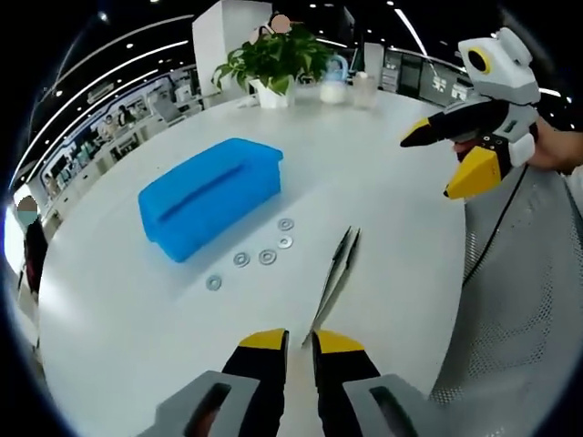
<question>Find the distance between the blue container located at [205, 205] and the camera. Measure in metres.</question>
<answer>About 0.167 metres.</answer>
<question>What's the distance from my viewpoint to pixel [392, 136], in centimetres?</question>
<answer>About 37.8 centimetres.</answer>
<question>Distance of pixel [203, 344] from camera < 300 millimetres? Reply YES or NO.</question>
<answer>YES.</answer>
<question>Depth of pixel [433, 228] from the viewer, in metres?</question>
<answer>About 0.194 metres.</answer>
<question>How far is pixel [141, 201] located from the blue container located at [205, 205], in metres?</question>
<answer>About 0.111 metres.</answer>
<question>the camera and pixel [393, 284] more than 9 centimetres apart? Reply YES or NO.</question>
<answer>YES.</answer>
